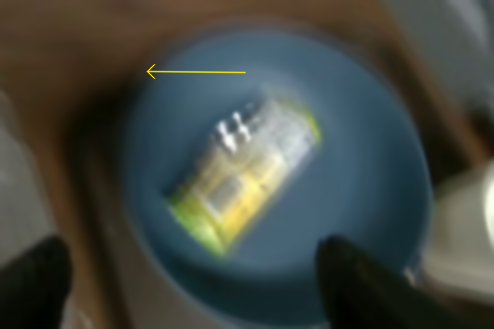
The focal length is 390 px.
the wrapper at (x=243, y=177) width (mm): 62
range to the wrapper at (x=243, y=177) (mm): 256
